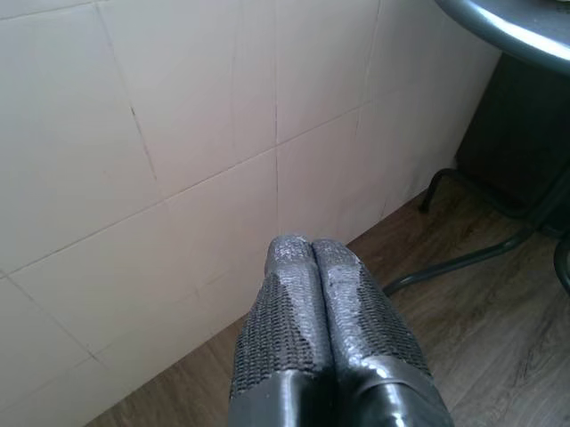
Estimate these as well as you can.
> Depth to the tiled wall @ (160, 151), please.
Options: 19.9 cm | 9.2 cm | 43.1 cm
43.1 cm
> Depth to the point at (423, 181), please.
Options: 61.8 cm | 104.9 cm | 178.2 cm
104.9 cm
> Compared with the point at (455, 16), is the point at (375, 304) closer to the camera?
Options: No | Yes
Yes
